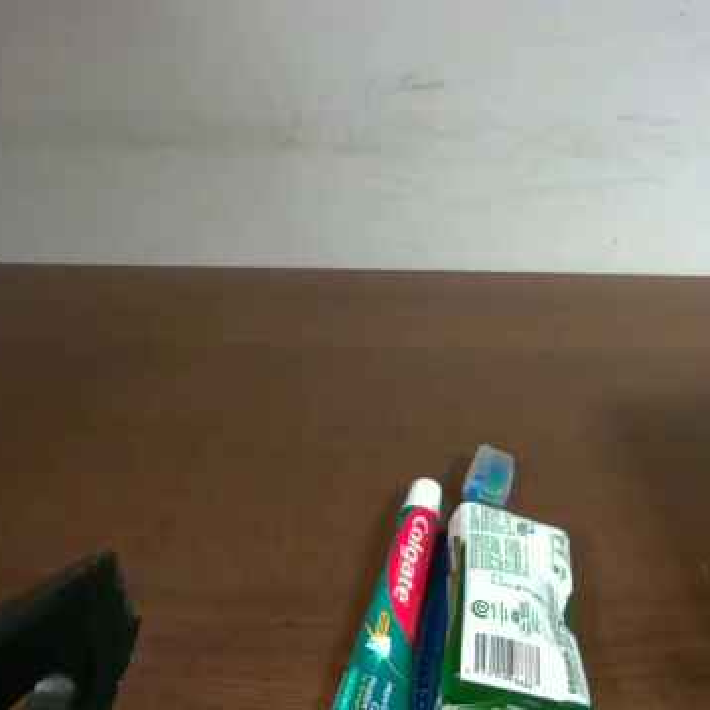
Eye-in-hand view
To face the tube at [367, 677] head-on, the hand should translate 1.2 inches left and 5.7 inches down.
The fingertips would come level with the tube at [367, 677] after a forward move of 3.7 inches.
